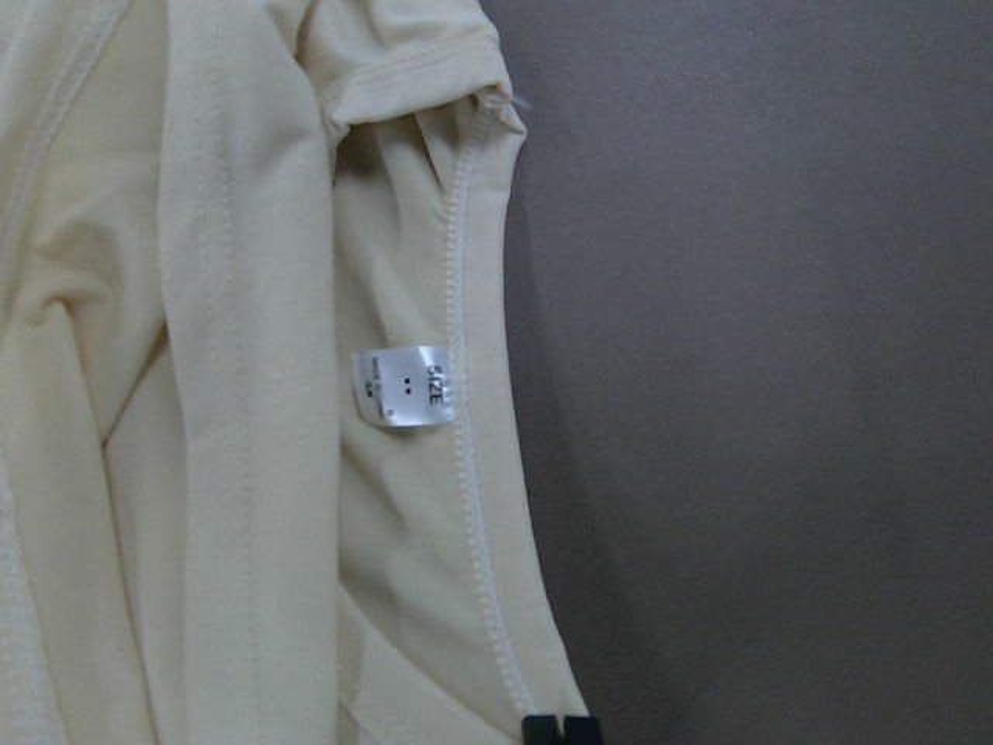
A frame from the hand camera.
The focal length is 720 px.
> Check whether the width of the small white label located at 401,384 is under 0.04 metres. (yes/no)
yes
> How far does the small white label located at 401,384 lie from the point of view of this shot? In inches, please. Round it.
~7 inches
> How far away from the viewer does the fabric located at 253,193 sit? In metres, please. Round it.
~0.18 metres
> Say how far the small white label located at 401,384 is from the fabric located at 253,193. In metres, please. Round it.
~0.06 metres
